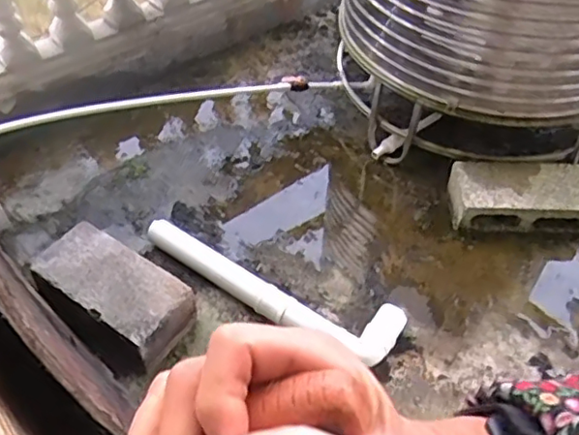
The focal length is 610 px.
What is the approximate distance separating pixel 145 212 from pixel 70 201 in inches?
10.43

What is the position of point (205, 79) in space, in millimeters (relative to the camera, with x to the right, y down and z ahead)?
(-314, -515, 2272)

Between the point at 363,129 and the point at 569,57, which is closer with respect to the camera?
the point at 569,57

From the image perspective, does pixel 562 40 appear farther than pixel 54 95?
No

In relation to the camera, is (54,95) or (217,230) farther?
(54,95)

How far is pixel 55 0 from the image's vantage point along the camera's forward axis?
6.480 feet

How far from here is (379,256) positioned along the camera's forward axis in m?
1.738

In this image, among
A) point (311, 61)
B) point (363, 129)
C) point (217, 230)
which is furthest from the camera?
point (311, 61)

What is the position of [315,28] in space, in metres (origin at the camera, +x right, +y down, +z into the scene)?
(0.103, -0.759, 2.444)

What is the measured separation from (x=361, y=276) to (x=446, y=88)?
569 millimetres

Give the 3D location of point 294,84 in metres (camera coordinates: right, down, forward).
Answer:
(0.018, -0.453, 2.076)

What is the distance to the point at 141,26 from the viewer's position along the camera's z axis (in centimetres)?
209.4

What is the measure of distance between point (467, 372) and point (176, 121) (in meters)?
1.254

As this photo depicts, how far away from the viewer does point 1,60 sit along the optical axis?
6.354 ft

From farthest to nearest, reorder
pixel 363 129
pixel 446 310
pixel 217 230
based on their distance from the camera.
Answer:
1. pixel 363 129
2. pixel 217 230
3. pixel 446 310

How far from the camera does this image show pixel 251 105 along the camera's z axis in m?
2.187

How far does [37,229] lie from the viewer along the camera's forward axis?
1.835 m

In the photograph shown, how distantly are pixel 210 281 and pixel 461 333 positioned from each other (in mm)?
676

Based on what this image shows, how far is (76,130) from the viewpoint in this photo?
2.199 metres

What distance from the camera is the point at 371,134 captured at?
192.4 cm

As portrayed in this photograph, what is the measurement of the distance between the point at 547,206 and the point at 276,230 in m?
0.774

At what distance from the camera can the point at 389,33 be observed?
1698 mm

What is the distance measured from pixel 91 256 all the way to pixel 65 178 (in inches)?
21.02
